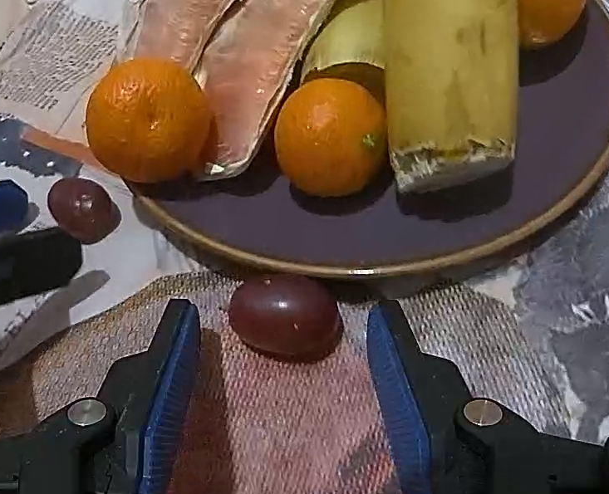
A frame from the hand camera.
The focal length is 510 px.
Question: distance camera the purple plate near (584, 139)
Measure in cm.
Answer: roughly 13.5 cm

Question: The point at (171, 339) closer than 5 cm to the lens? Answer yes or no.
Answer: no

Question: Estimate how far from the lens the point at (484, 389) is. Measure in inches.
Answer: roughly 4.5 in

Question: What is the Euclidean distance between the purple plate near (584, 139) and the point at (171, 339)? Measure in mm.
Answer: roughly 126 mm

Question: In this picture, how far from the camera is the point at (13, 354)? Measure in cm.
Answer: roughly 13.8 cm

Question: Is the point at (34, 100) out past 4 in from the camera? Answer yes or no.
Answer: yes

